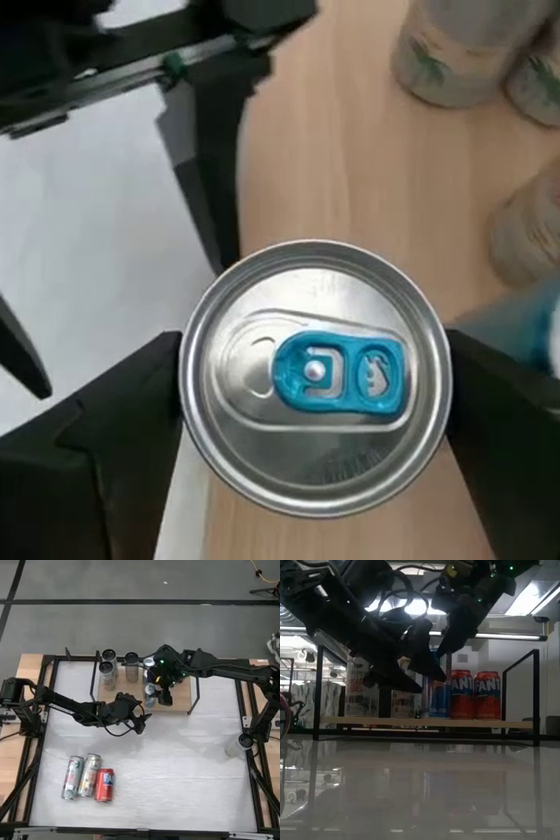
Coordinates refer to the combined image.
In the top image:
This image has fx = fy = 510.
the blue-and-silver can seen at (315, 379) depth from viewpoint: 0.092 metres
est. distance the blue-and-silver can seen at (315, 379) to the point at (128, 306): 0.211 metres
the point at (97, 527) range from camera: 0.061 metres
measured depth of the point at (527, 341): 0.111 metres
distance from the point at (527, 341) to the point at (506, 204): 0.144 metres
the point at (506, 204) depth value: 0.237 metres
